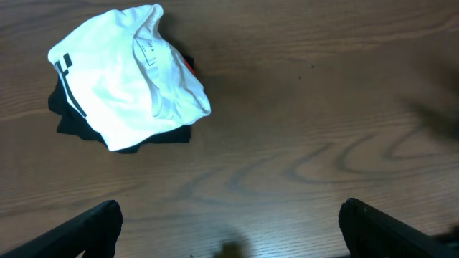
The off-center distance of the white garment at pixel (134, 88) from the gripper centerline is 14 cm to the left.
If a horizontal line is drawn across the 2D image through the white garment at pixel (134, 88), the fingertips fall below it.
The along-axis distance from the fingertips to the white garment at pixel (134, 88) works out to 26 cm.
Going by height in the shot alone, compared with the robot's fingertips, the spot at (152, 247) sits lower.
